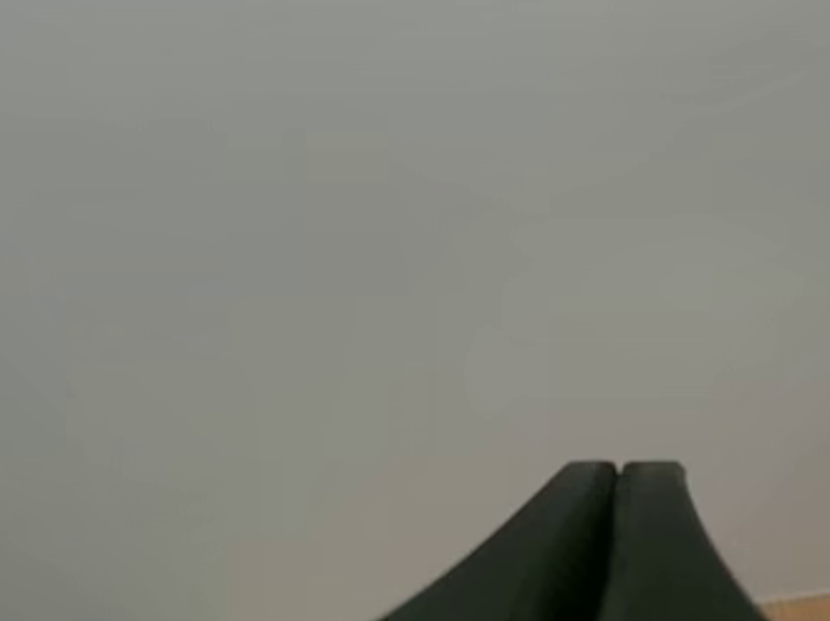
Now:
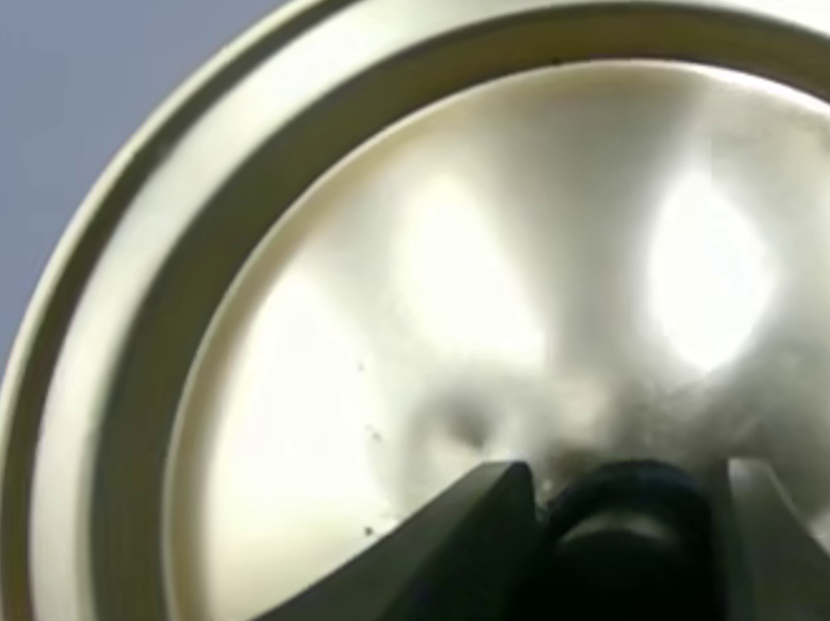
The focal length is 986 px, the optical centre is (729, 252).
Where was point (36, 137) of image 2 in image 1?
[434, 120]
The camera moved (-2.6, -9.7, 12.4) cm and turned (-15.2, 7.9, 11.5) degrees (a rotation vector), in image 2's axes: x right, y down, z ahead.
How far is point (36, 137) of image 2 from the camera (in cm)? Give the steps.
In image 1: (434, 120)
Lens distortion: too large to triangulate
Estimated depth: about 23.3 cm
